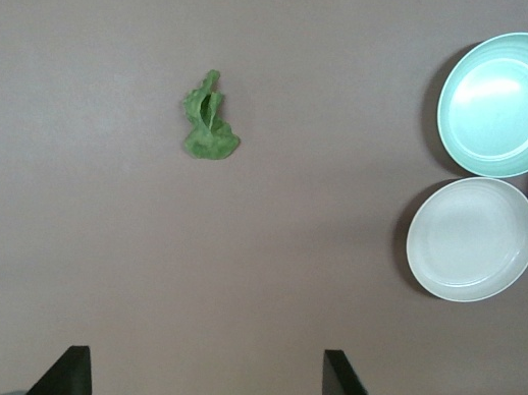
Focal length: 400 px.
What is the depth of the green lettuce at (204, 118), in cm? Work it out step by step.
Physical size ~ 10.3 cm
Opposite edges: (196, 90), (217, 159)
Apparent size = sqrt((217 - 196)**2 + (159 - 90)**2) = 72 px
Depth = focal length * physical size / apparent size = 400 * 10.3 / 72 = 57.2 cm
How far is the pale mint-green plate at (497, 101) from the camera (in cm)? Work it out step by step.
Physical size ~ 19.5 cm
Opposite edges: (496, 37), (496, 177)
Apparent size = 177 - 37 = 140 px
Depth = focal length * physical size / apparent size = 400 * 19.5 / 140 = 55.7 cm
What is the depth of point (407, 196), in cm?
60.9
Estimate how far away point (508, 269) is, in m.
0.615
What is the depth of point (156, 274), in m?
0.641
